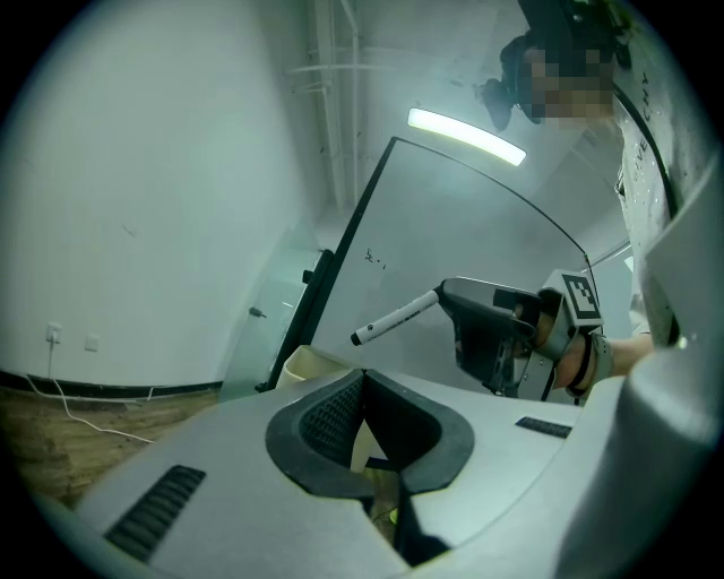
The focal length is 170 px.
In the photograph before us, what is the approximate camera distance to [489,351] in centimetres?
17.1

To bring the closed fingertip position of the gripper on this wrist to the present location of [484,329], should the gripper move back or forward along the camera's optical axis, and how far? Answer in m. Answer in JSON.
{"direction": "forward", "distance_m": 0.063}

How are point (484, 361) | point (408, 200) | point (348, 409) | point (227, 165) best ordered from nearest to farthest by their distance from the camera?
point (348, 409) < point (484, 361) < point (408, 200) < point (227, 165)

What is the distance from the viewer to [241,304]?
1.578m

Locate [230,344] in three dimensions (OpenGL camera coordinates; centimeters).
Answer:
(-140.4, -58.6, -150.9)

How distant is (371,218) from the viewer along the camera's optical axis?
35.7cm

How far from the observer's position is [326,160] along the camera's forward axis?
7.121 ft

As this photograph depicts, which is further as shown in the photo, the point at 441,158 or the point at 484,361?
the point at 441,158

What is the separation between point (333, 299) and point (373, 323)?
126 millimetres

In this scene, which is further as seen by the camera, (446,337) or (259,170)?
(259,170)

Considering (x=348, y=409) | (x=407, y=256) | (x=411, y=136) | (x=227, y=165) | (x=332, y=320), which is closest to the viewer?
(x=348, y=409)

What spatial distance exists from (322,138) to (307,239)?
1487 millimetres

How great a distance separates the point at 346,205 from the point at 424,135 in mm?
1720

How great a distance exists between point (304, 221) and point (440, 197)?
2269mm

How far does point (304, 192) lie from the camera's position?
6.862 ft

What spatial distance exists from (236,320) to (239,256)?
26.80 inches

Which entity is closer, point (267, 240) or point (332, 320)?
point (332, 320)

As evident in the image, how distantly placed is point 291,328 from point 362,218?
26.2 centimetres

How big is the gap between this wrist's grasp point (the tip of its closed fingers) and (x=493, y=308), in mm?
134

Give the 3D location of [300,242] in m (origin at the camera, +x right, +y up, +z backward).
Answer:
(-0.882, 0.670, -2.310)

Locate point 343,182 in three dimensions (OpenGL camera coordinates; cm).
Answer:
(-30.8, 174.5, -251.0)

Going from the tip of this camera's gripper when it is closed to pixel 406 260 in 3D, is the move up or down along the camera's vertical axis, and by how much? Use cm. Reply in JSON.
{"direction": "up", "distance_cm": 11.1}

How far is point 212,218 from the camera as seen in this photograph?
1.030m

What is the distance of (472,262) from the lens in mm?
357

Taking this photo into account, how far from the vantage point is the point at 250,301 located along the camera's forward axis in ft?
5.564

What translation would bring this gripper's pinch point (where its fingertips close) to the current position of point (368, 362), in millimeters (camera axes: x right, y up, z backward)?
(2, -65, -154)

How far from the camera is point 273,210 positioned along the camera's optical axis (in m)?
1.667
